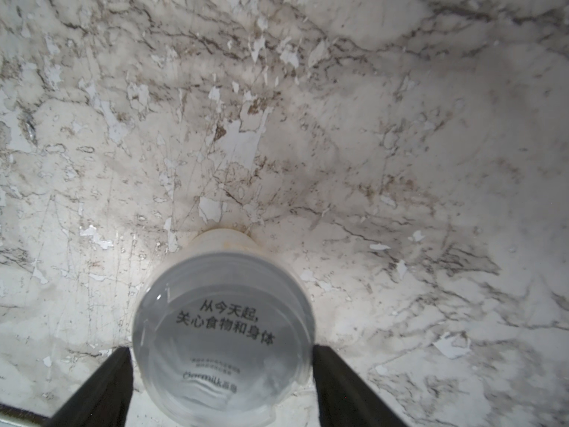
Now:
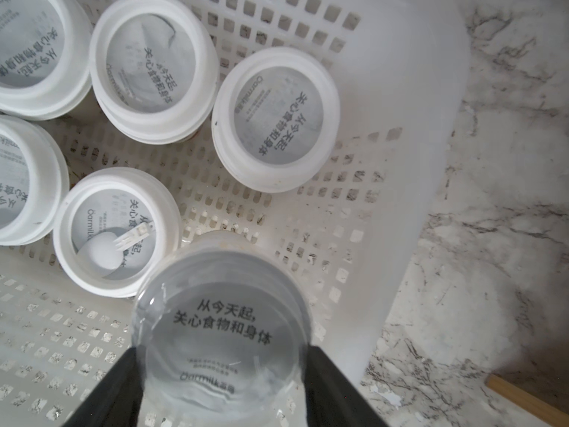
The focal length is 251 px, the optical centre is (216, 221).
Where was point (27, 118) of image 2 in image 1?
out of view
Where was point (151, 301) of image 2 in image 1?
moved
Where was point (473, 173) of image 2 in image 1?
out of view
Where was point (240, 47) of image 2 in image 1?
out of view
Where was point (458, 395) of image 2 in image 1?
out of view
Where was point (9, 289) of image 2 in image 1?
out of view
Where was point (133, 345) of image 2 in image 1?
moved
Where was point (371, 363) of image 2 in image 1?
out of view
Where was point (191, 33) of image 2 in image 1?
out of view
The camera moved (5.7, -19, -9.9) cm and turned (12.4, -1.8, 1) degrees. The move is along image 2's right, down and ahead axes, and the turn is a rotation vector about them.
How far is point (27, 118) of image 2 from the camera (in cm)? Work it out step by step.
In image 1: out of view, so can't triangulate
Depth by eye: about 14.6 cm
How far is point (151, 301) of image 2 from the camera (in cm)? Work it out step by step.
In image 1: it moved, so can't triangulate
Depth by eye: about 8.6 cm
